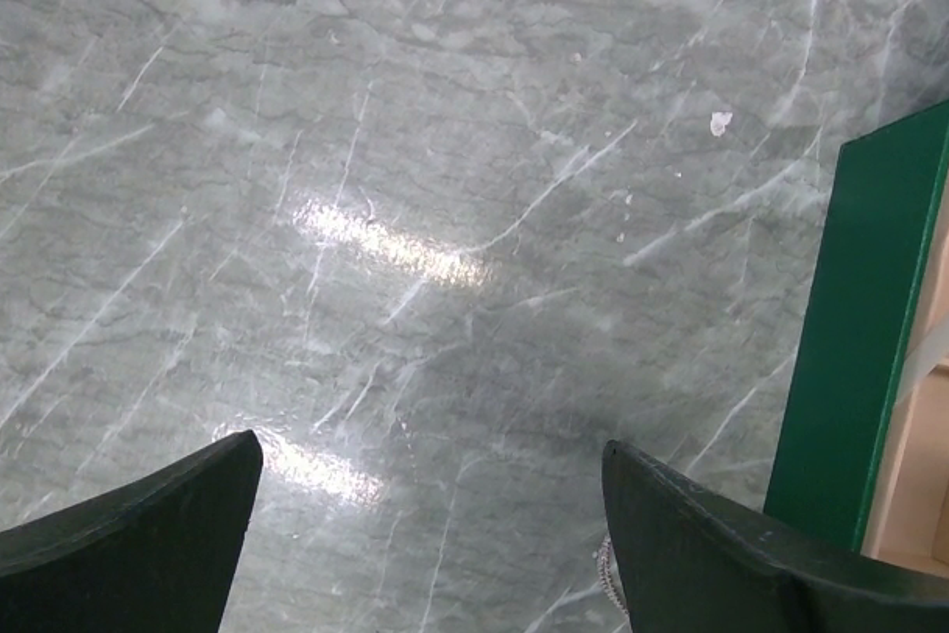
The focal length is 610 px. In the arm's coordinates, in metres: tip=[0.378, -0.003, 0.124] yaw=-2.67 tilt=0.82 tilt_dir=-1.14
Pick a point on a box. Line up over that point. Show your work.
Box: at (860, 345)
Spot straight below the gripper: (431, 402)
Gap right in the picture ≈ 0.156 m
Gap up in the picture ≈ 0.027 m
Picture right, in the arm's axes = (cos(yaw), sin(yaw)) = (cos(-2.67), sin(-2.67)) = (-0.891, -0.454)
Picture up, in the arm's axes = (-sin(yaw), cos(yaw)) = (0.454, -0.891)
Move = gap right * picture right + gap up * picture up = 0.156 * (-0.891, -0.454) + 0.027 * (0.454, -0.891) = (-0.127, -0.095) m
Target = tip + move = (0.378, -0.003) + (-0.127, -0.095) = (0.251, -0.098) m
Distance to move = sqrt((-0.127)^2 + (-0.095)^2) = 0.159 m
Lined up to begin with (within 0.02 m)? 0.159 >= 0.02, so no
